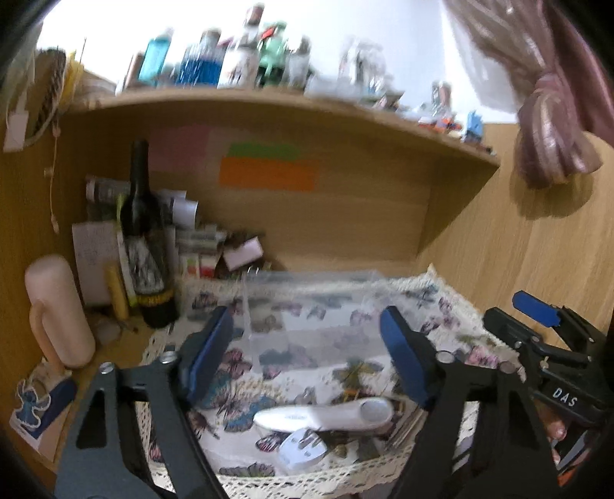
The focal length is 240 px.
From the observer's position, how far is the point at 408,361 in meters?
0.075

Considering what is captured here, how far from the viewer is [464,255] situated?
0.450m

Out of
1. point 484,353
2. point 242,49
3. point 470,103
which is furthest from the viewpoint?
point 470,103

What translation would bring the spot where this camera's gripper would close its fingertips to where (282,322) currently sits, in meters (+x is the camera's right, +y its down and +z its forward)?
(-0.041, 0.091, 0.256)

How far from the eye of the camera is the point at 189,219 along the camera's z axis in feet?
1.142

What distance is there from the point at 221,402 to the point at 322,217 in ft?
1.370

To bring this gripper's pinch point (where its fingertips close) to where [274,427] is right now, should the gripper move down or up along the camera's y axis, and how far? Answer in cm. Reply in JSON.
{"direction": "down", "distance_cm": 15.2}

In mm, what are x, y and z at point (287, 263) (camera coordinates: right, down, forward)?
(-46, 37, 544)

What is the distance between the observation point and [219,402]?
0.218 metres

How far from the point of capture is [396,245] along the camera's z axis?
59.9 centimetres

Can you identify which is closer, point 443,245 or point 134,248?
point 134,248

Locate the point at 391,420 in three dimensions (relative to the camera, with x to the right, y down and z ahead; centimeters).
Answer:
(10.2, 20.7, 21.4)

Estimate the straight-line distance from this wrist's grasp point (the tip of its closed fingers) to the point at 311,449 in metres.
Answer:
0.151

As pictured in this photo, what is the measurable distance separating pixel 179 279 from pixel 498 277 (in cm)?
60.3

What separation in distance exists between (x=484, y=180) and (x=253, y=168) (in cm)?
49.4

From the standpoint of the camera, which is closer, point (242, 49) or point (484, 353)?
point (242, 49)

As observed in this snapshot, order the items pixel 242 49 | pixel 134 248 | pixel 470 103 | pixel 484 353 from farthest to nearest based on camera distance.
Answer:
pixel 470 103 → pixel 484 353 → pixel 134 248 → pixel 242 49

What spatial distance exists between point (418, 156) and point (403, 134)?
0.820 feet

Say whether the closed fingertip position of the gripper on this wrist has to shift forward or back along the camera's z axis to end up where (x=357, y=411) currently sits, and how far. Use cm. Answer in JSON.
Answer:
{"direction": "forward", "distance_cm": 6.8}

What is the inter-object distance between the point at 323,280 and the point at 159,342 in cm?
30.5

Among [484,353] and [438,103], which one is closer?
[484,353]

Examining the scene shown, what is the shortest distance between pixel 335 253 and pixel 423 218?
26.7 centimetres

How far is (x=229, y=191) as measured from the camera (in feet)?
1.506

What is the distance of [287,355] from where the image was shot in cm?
27.1

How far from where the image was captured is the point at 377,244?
58.4 centimetres

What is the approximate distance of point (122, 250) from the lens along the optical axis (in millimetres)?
294

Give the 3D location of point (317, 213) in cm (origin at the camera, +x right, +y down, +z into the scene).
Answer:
(2.4, -7.7, 52.1)
